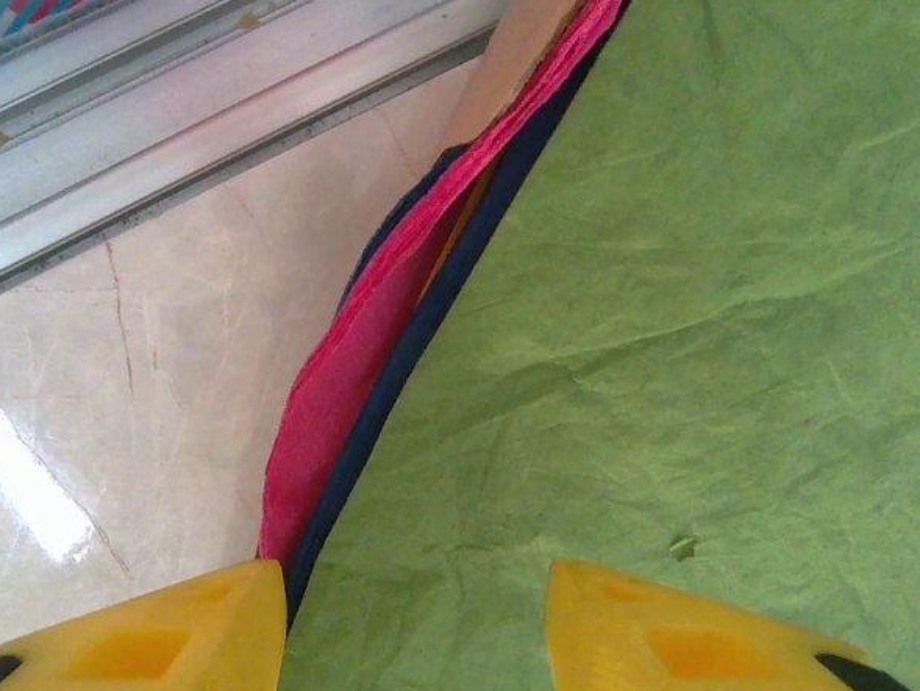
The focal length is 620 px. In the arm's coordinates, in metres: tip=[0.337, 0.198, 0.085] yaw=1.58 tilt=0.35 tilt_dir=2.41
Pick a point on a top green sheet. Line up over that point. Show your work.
Top green sheet: pixel (675, 352)
Going straight down, the gripper lands at: (401, 561)
Gap right in the image ≈ 0.046 m
Gap up in the image ≈ 0.034 m
Image right, in the arm's axes = (cos(yaw), sin(yaw)) = (cos(1.58), sin(1.58)) = (-0.009, 1.000)
Image up, in the arm's axes = (-sin(yaw), cos(yaw)) = (-1.000, -0.009)
Move = gap right * image right + gap up * image up = 0.046 * (-0.009, 1.000) + 0.034 * (-1.000, -0.009) = (-0.034, 0.046) m
Goal = tip + move = (0.337, 0.198) + (-0.034, 0.046) = (0.303, 0.244) m
Length of the move = sqrt((-0.034)^2 + 0.046^2) = 0.057 m
Already lined up (within 0.02 m)? 0.057 >= 0.02, so no
